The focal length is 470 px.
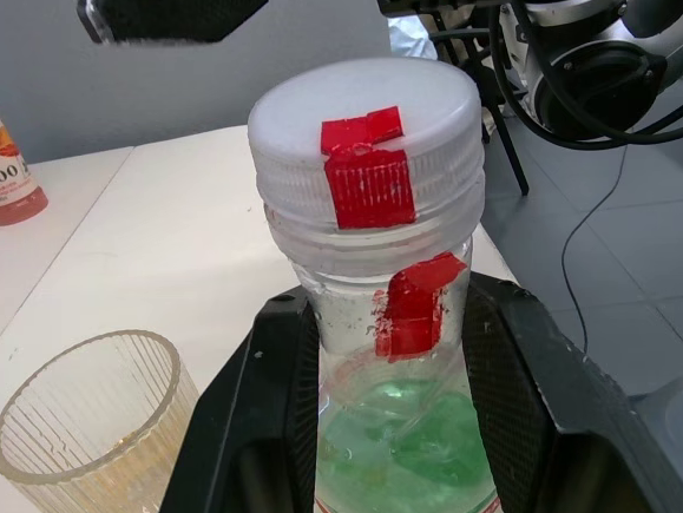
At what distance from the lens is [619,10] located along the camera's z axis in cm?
25.5

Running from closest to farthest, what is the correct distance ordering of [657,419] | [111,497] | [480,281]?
[480,281], [111,497], [657,419]

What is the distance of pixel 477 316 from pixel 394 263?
0.022 m

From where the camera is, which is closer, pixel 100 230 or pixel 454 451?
pixel 454 451

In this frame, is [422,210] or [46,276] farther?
[46,276]

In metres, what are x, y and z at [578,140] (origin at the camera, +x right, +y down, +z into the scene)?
(0.153, -0.075, 0.297)

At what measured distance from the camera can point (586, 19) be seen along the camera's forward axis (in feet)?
0.829

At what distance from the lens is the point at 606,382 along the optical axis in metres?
0.060

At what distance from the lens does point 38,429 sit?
188 millimetres

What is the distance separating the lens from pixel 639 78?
26.5 centimetres

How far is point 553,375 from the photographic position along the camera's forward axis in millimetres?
61

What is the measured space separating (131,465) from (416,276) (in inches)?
5.60

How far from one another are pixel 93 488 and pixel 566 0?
1.023ft

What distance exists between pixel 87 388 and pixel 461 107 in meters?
0.204

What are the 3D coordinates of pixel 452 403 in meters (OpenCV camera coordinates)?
(0.024, 0.032, 0.101)

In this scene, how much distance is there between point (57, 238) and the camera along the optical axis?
0.489 m

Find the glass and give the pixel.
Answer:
(86,409)

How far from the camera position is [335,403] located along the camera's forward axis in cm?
10.3
